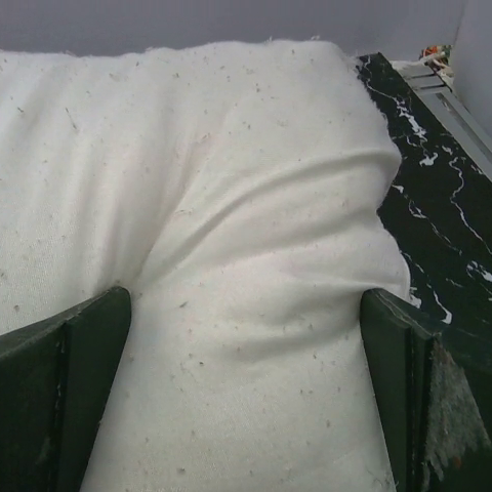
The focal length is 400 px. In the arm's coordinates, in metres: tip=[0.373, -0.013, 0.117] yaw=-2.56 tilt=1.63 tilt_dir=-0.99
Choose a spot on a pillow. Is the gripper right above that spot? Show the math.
Pillow: pixel (211, 178)
Going straight down, the gripper lands at: (244, 295)
Gap right in the picture ≈ -0.009 m
Gap up in the picture ≈ 0.032 m
Picture right, in the arm's axes = (cos(yaw), sin(yaw)) = (cos(-2.56), sin(-2.56)) = (-0.836, -0.549)
Picture up, in the arm's axes = (-sin(yaw), cos(yaw)) = (0.549, -0.836)
Move = gap right · picture right + gap up · picture up = -0.009 · (-0.836, -0.549) + 0.032 · (0.549, -0.836) = (0.025, -0.022) m
Goal = tip + move = (0.373, -0.013) + (0.025, -0.022) = (0.398, -0.035) m
Length of the move = √(0.025² + (-0.022)²) = 0.033 m
Lined up (within 0.02 m)? 0.033 ≥ 0.02, so no
